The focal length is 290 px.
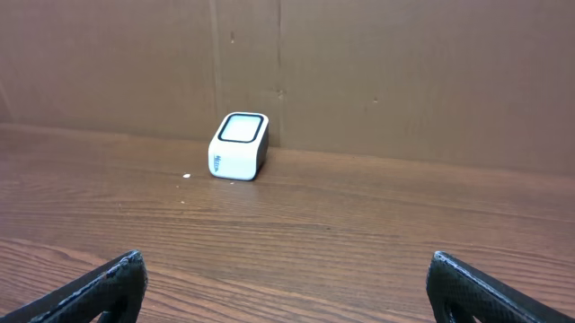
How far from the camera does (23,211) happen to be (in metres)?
0.43

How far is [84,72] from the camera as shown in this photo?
69.6 cm

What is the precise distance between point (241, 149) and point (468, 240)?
361 millimetres

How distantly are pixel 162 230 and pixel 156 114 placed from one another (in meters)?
0.39

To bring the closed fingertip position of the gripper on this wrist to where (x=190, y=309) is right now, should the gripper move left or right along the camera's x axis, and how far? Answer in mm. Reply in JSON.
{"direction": "left", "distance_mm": 92}

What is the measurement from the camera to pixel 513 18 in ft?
1.56

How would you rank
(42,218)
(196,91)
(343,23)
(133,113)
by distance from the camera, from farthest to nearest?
(133,113) → (196,91) → (343,23) → (42,218)

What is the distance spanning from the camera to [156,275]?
32.3 centimetres

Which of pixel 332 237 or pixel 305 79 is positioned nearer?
pixel 332 237

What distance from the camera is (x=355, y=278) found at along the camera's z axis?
1.057 feet

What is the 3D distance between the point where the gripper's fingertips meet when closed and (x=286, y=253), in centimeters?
27.3

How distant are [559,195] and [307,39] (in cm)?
51.2

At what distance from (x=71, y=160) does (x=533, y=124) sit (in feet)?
2.95

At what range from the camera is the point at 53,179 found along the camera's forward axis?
520mm

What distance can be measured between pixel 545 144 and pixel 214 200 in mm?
610

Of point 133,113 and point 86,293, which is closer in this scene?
point 86,293

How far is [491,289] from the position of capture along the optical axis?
0.07 meters

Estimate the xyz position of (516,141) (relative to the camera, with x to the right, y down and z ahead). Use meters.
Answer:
(0.438, -0.036, 0.547)

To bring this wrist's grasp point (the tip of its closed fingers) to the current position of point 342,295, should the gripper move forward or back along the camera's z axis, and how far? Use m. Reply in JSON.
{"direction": "forward", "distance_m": 0.206}

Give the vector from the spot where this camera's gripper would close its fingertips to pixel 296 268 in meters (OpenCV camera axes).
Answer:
(0.013, 0.090, 0.239)

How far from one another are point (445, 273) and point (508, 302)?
0.02 metres

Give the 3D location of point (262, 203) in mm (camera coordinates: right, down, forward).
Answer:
(-34, 67, 455)

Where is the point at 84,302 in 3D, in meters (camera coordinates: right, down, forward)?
(-0.047, 0.033, 0.068)

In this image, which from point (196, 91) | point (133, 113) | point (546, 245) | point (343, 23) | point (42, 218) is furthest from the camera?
point (133, 113)

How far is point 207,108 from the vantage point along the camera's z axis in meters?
0.66

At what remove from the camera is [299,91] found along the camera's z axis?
60.1 cm

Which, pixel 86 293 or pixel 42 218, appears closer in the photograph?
pixel 86 293
